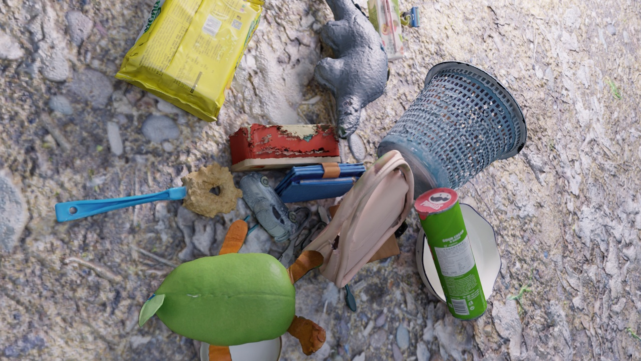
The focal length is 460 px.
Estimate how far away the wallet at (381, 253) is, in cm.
81.0
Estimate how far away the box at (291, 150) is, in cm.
74.2
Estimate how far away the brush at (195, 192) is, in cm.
66.3
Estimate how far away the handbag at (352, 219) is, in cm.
67.9
